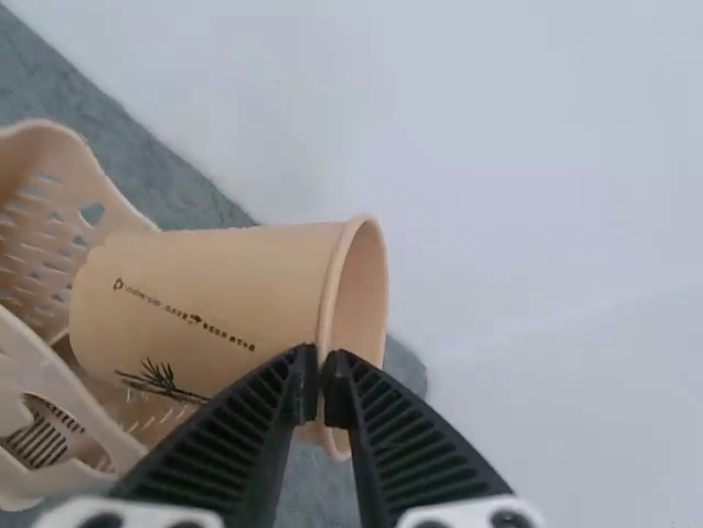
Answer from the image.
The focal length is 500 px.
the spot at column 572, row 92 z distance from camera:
40.9 cm
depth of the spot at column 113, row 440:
18.8 cm
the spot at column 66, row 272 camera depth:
26.1 cm
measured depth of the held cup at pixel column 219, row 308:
14.8 cm
